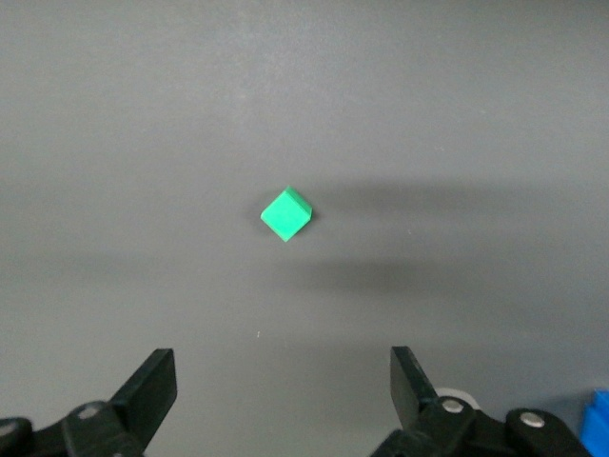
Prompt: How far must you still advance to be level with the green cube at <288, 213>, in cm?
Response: approximately 19.4 cm

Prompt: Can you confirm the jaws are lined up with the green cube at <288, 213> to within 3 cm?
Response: no

